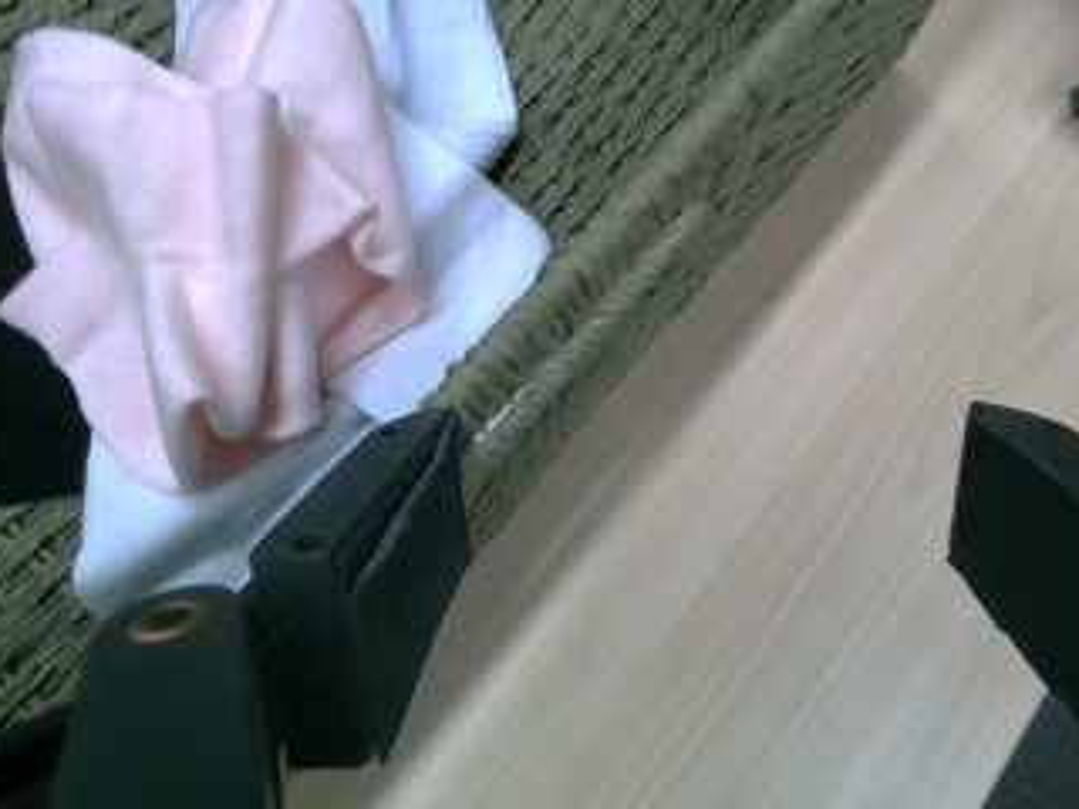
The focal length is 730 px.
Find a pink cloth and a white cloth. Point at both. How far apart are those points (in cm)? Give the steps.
Pink cloth: pixel (207, 190), depth: about 16.8 cm
White cloth: pixel (166, 541), depth: about 17.4 cm
Difference in the image plane: about 8.3 cm
Depth difference = 17.4 - 16.8 = 0.6 cm
Straight-line distance = sqrt(difference in the image plane^2 + depth difference^2) = sqrt(8.3^2 + 0.6^2) = 8.3 cm
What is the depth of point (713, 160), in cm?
13.7
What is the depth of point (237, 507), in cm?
18.4
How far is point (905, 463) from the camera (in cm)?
24.9
